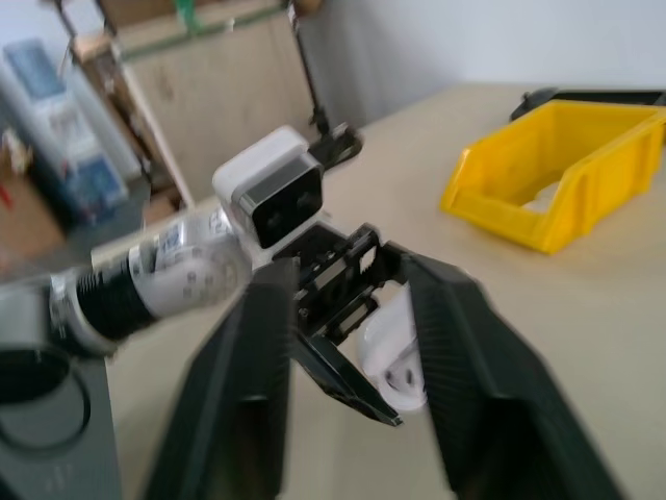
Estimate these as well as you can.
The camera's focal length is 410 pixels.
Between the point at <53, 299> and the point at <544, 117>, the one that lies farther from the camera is the point at <544, 117>.
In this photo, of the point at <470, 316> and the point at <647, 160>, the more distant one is the point at <647, 160>.
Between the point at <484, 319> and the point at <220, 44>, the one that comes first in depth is the point at <484, 319>.
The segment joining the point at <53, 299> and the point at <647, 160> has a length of 49 centimeters.
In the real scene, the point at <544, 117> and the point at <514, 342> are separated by 46 centimeters, point to point.
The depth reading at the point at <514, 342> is 7 centimeters.
